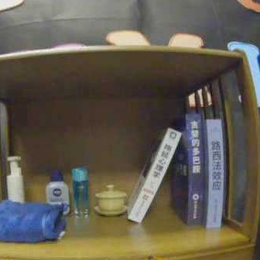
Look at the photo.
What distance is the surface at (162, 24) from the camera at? about 36.6in
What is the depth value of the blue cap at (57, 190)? about 24.7in
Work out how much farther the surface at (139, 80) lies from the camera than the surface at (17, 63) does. about 7.2in
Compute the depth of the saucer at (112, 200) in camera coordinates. about 24.0in
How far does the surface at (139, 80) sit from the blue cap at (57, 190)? about 15.1in
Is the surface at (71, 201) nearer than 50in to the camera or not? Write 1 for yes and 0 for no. 1
